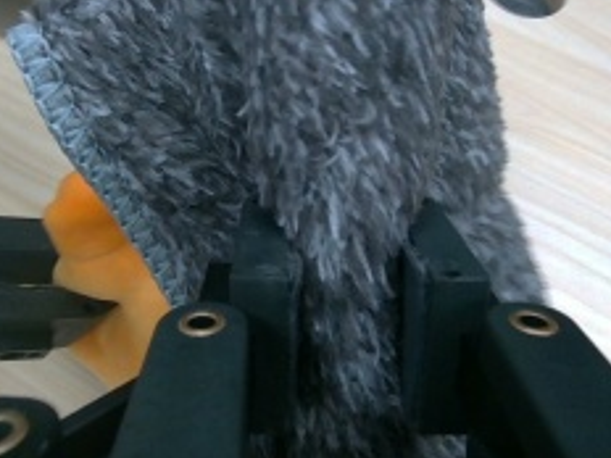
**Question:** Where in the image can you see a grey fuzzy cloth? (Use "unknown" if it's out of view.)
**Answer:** [309, 48]

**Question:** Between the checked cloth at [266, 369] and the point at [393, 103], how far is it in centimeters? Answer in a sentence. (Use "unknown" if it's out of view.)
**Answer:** unknown

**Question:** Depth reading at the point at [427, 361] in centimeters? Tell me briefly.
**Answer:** Maybe 7.8 cm.

